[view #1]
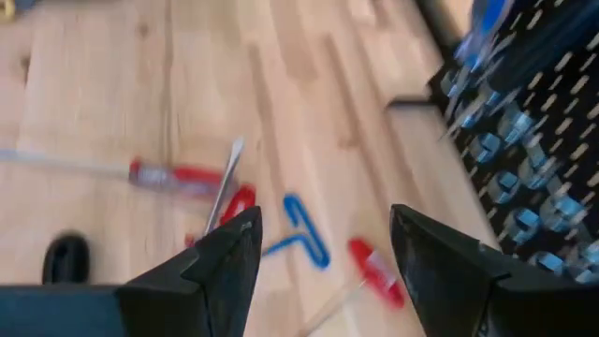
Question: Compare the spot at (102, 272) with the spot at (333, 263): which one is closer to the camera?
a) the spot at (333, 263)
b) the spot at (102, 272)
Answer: b

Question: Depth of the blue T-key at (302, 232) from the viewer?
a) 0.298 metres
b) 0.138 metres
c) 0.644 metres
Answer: a

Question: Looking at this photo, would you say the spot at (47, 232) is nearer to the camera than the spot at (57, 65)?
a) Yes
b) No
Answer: a

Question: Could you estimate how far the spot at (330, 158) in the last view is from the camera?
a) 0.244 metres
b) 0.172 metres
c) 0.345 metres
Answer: c

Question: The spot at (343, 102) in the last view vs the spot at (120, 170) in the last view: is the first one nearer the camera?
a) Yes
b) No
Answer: b

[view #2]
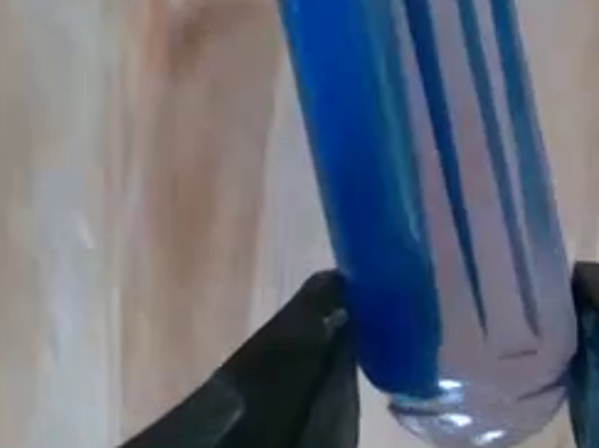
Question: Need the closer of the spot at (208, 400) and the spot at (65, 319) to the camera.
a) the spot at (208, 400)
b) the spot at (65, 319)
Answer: a

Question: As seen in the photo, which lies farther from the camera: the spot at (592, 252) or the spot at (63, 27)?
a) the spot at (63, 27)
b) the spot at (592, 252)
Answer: b

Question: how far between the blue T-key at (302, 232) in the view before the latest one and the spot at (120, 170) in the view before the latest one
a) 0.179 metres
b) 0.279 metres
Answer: a

